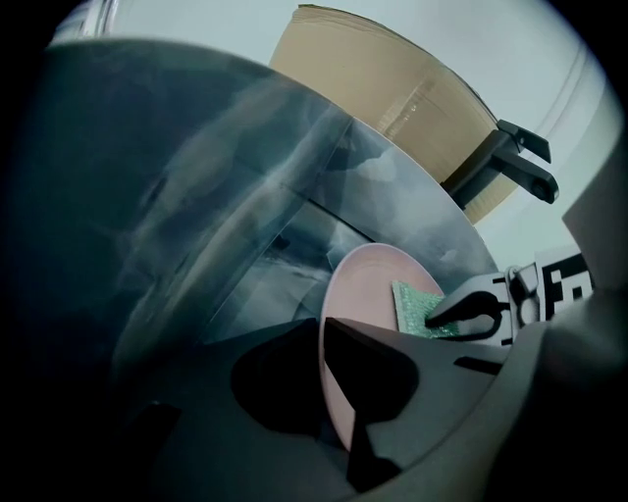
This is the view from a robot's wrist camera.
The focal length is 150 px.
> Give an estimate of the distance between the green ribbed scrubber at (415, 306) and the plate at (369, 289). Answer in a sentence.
It comes to 2.8 inches.
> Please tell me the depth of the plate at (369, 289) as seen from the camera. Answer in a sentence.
I'd estimate 6.0 inches.
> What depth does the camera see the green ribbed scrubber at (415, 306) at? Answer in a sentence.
I'd say 6.2 inches.
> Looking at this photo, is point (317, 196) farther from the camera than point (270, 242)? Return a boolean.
true
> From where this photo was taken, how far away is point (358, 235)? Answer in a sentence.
Its depth is about 9.0 inches.
